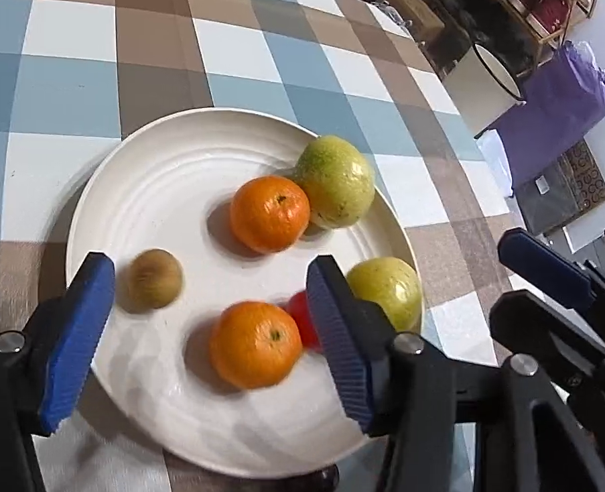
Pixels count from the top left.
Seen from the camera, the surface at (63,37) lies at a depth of 21 centimetres.
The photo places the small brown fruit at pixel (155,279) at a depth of 17 centimetres.
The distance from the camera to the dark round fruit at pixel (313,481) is 17 centimetres.
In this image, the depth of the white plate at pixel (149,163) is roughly 20 centimetres.
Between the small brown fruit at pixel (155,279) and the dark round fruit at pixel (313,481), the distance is 12 centimetres.
